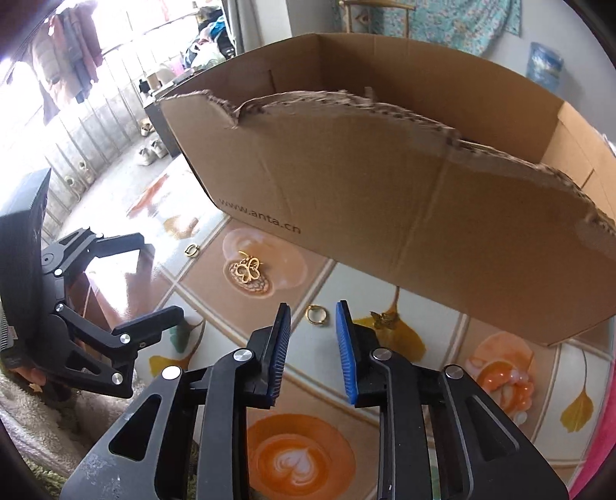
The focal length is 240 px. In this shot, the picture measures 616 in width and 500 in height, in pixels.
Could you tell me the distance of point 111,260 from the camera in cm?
20.2

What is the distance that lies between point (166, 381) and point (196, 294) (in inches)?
4.61

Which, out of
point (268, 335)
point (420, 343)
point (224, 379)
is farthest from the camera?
point (420, 343)

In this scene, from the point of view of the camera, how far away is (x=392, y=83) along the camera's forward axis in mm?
196

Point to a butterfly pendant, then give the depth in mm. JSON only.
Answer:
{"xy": [248, 269], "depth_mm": 179}

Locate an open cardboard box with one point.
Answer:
(385, 200)

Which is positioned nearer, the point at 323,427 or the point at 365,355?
the point at 365,355

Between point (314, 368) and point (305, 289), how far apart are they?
0.055 m

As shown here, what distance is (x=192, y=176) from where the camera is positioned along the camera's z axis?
25.2cm

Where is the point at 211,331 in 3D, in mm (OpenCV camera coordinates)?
(-74, 54, 155)

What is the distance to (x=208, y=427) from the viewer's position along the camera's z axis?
4.9cm

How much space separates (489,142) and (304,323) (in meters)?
0.271

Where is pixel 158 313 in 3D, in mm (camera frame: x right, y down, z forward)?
(-113, 41, 143)

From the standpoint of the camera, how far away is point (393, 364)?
74mm

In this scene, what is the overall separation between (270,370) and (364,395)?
0.034 m

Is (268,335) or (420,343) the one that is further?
(420,343)

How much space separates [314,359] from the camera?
141 millimetres

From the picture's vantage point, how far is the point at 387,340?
0.461ft

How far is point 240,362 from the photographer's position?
0.249 feet
